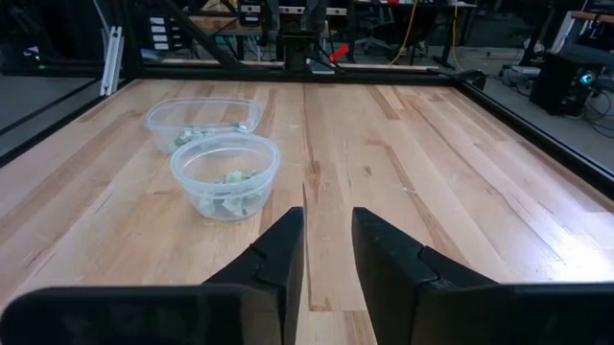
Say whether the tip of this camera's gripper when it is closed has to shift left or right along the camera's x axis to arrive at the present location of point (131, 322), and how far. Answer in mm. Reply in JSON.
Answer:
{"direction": "left", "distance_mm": 29}

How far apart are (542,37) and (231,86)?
4.109m

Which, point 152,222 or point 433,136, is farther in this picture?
point 433,136

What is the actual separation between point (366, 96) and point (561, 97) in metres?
2.869

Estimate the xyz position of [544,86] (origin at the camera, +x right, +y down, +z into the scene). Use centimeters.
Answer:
(215.1, -76.2, 275.4)

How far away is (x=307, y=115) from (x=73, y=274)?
391 mm

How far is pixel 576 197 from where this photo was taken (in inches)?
14.10

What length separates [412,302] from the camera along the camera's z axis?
65 mm

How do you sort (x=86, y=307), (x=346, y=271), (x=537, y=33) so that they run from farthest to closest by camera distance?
1. (x=537, y=33)
2. (x=346, y=271)
3. (x=86, y=307)

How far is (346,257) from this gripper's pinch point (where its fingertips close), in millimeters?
173

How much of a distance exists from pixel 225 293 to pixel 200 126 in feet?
1.504

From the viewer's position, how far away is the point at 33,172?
0.360 metres

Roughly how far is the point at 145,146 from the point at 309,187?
9.50 inches

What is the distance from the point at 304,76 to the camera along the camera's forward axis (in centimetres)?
69.0

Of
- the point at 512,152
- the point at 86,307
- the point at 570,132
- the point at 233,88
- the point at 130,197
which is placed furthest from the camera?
the point at 570,132

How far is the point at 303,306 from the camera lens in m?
0.228

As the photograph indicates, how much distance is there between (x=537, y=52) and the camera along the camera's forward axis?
341.1 cm

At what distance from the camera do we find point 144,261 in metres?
0.259

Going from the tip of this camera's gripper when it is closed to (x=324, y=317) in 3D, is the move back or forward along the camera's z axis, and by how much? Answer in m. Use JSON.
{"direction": "forward", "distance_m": 0.113}

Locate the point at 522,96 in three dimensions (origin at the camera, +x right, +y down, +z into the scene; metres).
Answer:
(2.160, -0.747, 3.049)

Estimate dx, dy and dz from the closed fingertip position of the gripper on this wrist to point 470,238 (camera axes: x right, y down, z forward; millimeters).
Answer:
(149, 45, 187)

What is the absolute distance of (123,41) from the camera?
2.060ft

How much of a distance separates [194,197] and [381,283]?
24.7 centimetres

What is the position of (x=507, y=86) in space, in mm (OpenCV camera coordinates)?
(2183, -916, 3317)

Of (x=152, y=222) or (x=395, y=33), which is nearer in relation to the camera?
(x=152, y=222)

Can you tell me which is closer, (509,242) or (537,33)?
(509,242)

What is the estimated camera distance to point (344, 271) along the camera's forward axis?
0.257 meters
